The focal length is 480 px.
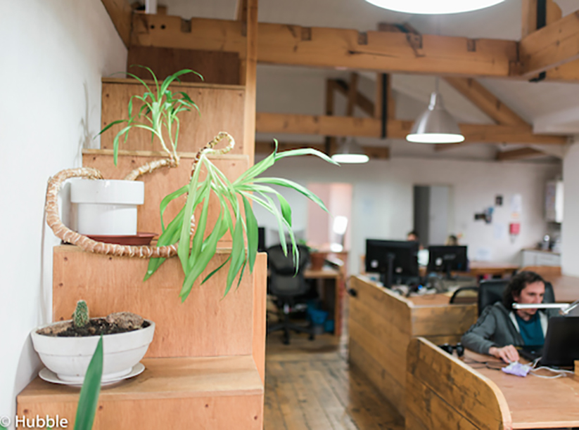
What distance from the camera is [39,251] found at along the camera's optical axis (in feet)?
5.01

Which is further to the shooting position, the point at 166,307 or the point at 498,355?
the point at 498,355

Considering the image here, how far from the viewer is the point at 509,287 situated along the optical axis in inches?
123

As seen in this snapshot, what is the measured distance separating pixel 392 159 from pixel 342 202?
1918 millimetres

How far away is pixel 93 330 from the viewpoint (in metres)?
1.42

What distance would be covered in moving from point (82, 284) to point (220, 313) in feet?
1.61

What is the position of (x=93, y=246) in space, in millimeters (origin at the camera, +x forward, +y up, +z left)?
(1614, -105, 657)

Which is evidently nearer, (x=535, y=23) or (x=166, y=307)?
(x=166, y=307)

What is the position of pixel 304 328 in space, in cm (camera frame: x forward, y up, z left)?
(589, -139, -18)

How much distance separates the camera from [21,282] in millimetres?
1392

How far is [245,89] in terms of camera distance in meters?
2.46

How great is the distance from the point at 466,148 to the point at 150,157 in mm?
8582

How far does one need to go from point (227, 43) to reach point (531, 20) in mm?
2264

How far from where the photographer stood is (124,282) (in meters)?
1.70

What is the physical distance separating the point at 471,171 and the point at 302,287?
5351mm

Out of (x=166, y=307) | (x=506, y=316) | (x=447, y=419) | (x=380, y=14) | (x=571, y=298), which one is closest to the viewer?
(x=166, y=307)

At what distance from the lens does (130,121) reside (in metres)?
1.96

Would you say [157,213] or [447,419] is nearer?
[157,213]

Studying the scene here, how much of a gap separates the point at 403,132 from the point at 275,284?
2.89 m

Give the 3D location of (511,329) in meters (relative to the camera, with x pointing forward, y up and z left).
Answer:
(3.05, -0.73, -1.41)

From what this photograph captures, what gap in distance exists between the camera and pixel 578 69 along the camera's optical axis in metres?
3.83

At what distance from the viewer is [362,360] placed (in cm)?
455

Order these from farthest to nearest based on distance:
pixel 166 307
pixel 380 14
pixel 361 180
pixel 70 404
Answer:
pixel 361 180 > pixel 380 14 > pixel 166 307 > pixel 70 404
